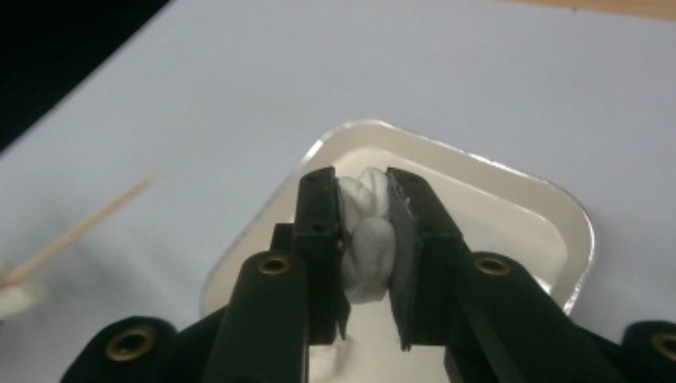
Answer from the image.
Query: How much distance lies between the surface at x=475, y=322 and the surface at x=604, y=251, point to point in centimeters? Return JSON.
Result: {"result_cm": 15.8}
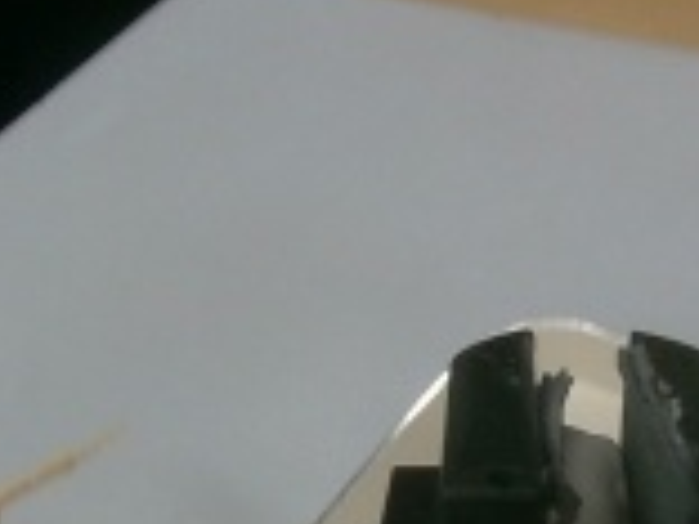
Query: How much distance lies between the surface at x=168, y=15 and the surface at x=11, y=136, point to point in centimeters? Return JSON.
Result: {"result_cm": 10.3}
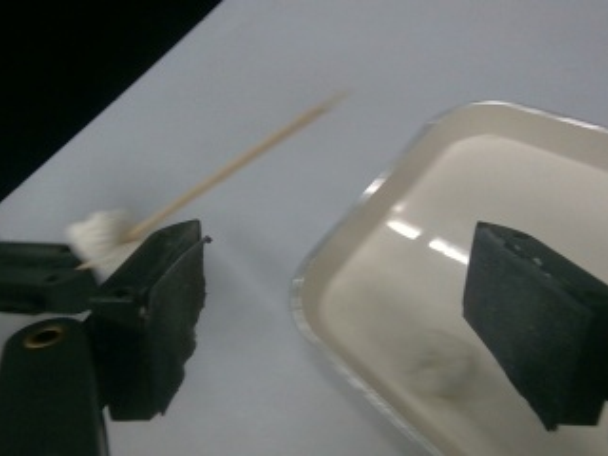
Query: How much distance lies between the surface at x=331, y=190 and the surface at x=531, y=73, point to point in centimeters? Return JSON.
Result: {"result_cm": 13.0}
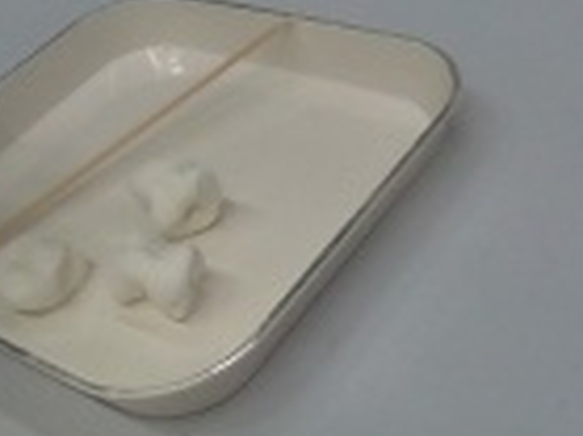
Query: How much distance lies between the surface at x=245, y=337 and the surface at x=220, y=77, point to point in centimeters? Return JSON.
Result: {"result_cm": 12.4}
